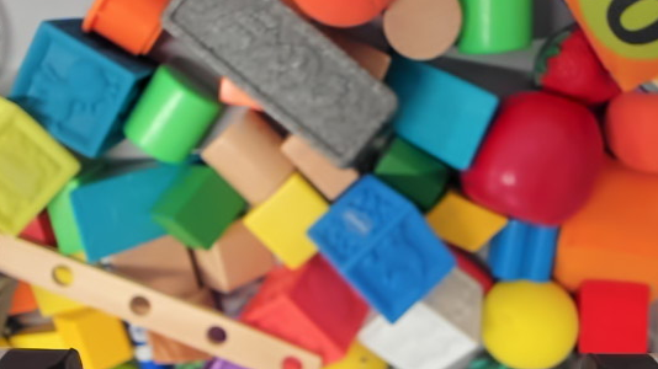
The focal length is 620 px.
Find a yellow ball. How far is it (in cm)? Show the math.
Pixel: (529, 319)
Edge pixels: (482, 326), (578, 326)
Size in the image = 578 - 482 = 96 px
Physical size ≈ 6.0 cm
Depth = focal length * physical size / size in the image = 620 * 6.0 / 96 = 38.8 cm
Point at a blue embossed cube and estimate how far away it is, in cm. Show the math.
Pixel: (376, 239)
Edge pixels: (338, 200), (429, 291)
Size in the image = sqrt((429 - 338)^2 + (291 - 200)^2) = 129 px
Physical size ≈ 7.6 cm
Depth = focal length * physical size / size in the image = 620 * 7.6 / 129 = 36.5 cm
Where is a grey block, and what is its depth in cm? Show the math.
Pixel: (235, 25)
Edge pixels: (250, 95), (309, 24)
Size in the image = sqrt((309 - 250)^2 + (95 - 24)^2) = 92 px
Physical size ≈ 4.9 cm
Depth = focal length * physical size / size in the image = 620 * 4.9 / 92 = 33.0 cm
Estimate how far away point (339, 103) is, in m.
0.34
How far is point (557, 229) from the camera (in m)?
0.39
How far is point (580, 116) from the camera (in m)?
0.35
